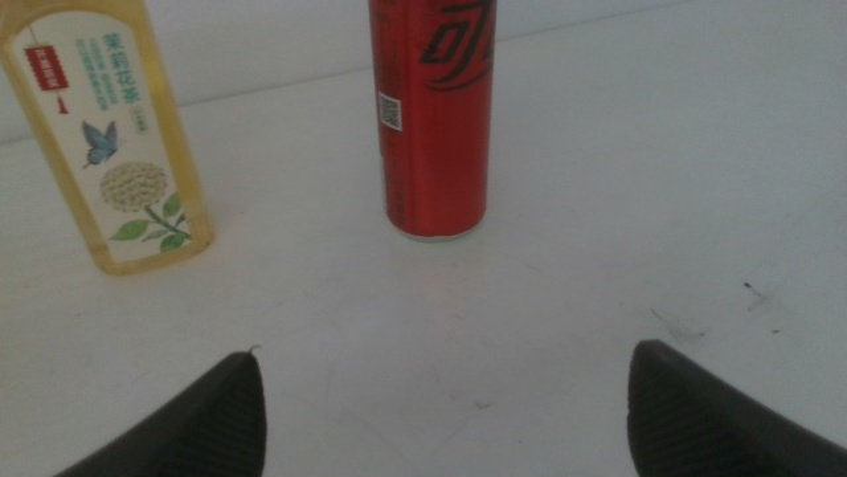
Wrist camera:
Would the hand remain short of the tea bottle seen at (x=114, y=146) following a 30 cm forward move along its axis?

No.

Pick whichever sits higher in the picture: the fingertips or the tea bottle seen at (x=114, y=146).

The tea bottle seen at (x=114, y=146).

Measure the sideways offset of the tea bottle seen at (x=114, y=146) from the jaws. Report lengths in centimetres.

Left 13.8 cm.

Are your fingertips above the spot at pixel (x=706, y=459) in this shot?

Yes.

